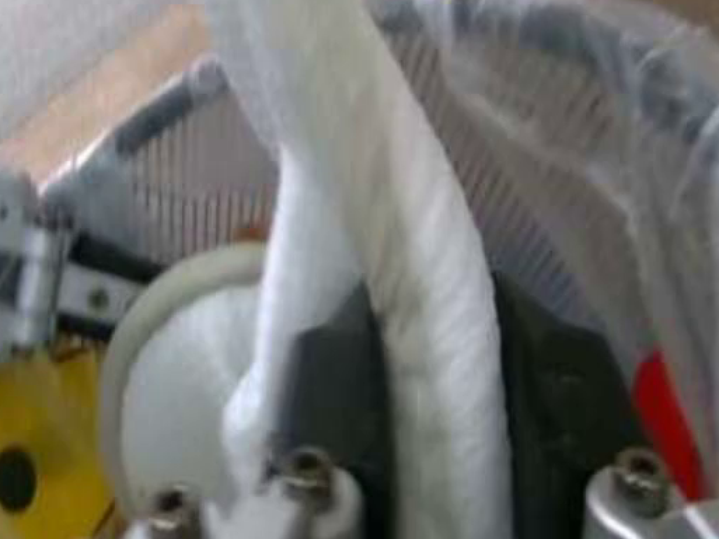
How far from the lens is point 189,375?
16.6cm

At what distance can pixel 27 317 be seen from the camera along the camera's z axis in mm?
186

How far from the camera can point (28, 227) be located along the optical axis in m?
0.19

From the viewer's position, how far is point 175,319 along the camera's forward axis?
167 mm

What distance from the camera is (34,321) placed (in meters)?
0.19

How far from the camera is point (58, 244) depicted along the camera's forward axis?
0.19 m

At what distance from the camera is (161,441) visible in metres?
0.17

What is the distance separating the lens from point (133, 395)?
16.7 cm
